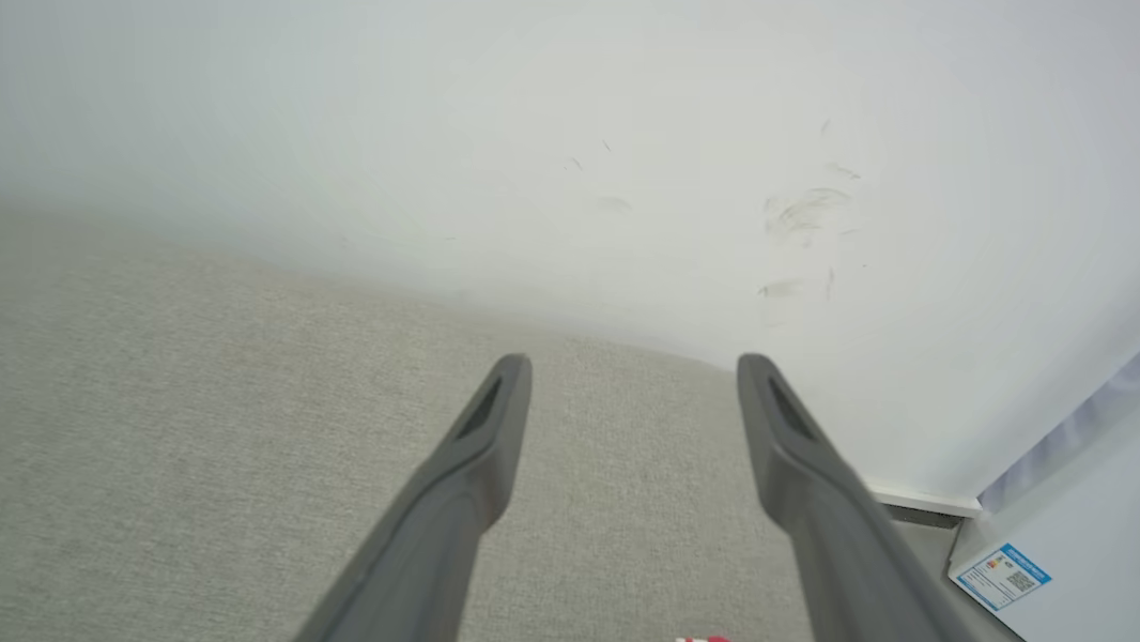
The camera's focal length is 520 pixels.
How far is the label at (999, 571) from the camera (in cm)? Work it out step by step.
True size ≈ 7.4 cm
Endpoints: (989, 556), (1018, 598)
Size in pixels = √((1018 − 989)² + (598 − 556)²) = 51 px
Depth = focal length × true size / size in pixels = 520 × 7.4 / 51 = 75.5 cm
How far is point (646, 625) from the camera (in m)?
0.267
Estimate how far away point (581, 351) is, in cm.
43.3
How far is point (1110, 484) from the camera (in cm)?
61.5
